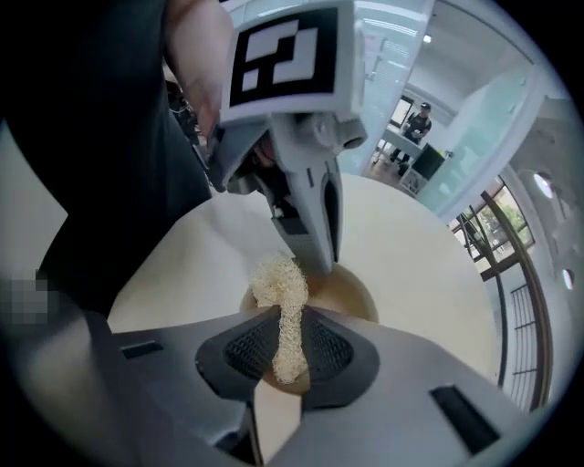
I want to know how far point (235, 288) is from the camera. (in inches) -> 6.2
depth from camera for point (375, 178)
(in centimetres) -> 202.7
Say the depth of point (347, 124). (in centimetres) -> 7.9
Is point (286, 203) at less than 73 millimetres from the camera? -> No.
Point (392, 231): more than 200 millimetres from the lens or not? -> Yes.
